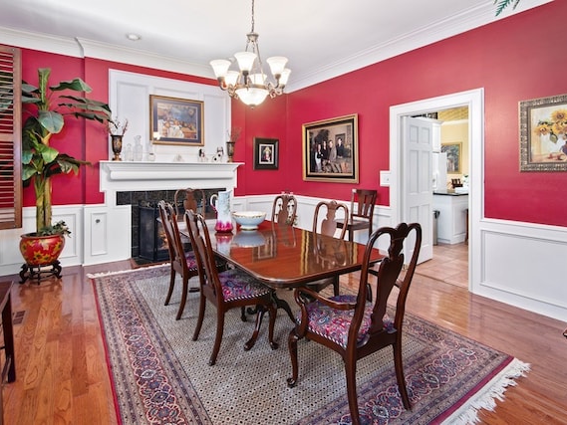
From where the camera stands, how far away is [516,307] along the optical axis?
325cm

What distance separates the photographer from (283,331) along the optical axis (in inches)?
104

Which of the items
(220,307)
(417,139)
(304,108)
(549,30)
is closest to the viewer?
(220,307)

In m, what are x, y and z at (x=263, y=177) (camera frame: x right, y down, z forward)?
(-0.36, -0.61, 6.06)

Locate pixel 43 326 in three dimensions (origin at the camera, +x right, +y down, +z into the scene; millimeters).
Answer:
(-1906, 910, 2663)

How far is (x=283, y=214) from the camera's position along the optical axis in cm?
383

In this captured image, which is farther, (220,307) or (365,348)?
(220,307)

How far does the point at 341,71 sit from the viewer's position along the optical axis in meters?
4.99

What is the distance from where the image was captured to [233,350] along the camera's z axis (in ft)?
7.71

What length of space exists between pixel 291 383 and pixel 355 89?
13.2ft

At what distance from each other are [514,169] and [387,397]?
249 cm

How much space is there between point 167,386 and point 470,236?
3170 millimetres

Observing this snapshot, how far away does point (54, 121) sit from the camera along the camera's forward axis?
3.53 metres

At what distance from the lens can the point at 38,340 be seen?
8.02ft

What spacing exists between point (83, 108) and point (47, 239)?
1549mm

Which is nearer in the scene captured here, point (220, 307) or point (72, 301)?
point (220, 307)

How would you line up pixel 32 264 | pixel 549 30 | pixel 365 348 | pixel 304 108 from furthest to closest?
pixel 304 108, pixel 32 264, pixel 549 30, pixel 365 348

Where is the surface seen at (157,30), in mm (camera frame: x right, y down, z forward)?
(-1425, -2066, 3859)

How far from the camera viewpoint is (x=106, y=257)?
4520 millimetres

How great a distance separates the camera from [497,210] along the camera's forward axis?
3.41m

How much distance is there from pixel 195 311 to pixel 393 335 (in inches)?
70.0

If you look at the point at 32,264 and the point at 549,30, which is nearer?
the point at 549,30

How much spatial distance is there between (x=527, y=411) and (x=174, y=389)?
6.18 feet
